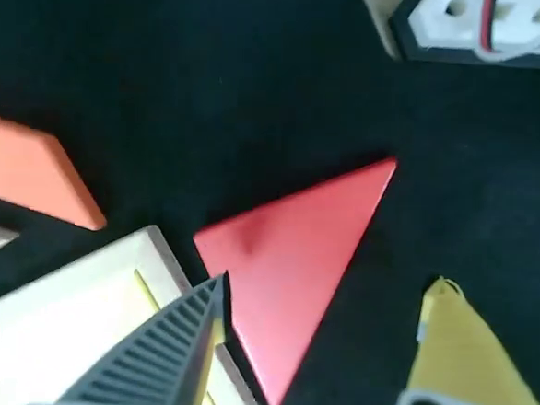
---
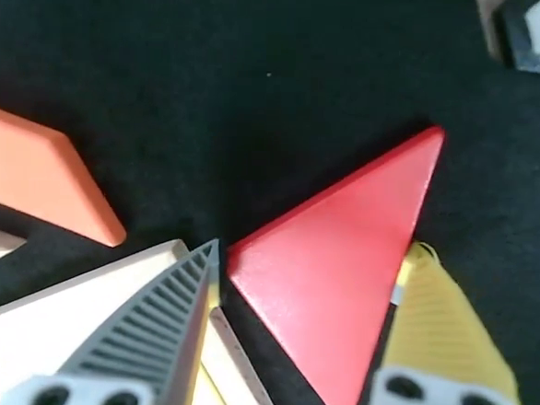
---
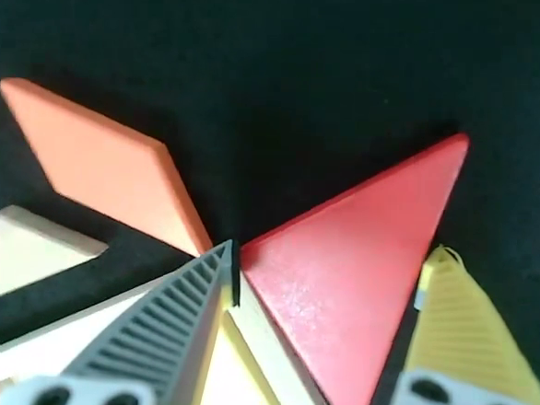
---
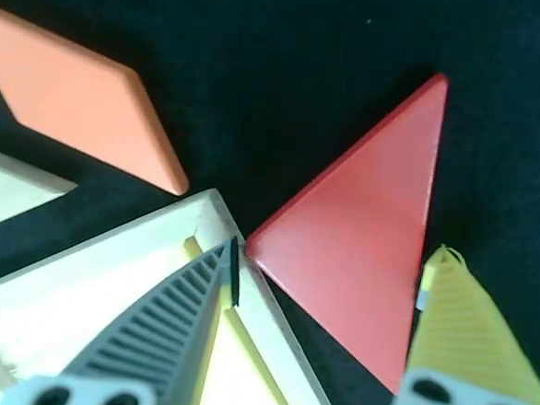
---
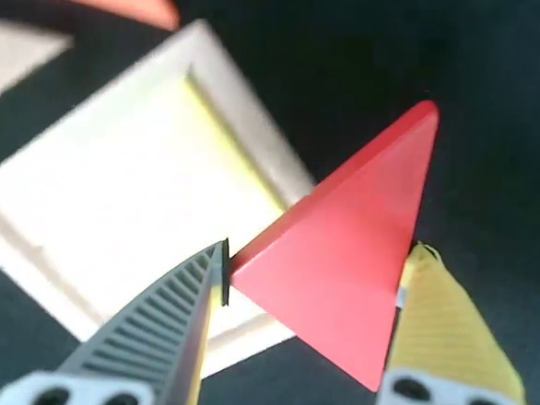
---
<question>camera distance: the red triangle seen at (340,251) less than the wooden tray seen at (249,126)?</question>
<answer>yes</answer>
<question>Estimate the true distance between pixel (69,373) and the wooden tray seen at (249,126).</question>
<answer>about 94 millimeters</answer>
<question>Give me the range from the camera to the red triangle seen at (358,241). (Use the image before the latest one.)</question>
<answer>about 114 millimeters</answer>
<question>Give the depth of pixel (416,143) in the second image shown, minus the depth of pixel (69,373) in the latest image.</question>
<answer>27 millimeters</answer>
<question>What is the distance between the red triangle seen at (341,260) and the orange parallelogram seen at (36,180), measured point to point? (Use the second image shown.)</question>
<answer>about 88 millimeters</answer>
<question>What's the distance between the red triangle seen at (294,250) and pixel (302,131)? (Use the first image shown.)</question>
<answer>about 41 millimeters</answer>
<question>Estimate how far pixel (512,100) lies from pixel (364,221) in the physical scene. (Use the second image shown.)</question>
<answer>about 45 millimeters</answer>
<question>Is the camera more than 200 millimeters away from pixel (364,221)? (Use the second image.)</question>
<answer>no</answer>
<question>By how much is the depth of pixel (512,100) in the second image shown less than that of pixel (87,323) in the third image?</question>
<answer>40 millimeters</answer>
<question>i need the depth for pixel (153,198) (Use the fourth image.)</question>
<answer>about 127 millimeters</answer>
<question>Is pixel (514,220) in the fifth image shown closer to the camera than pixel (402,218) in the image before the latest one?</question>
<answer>no</answer>
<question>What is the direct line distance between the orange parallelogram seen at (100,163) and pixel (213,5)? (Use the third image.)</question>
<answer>about 52 millimeters</answer>
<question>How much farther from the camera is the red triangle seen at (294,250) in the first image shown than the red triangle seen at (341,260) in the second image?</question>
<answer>29 millimeters</answer>
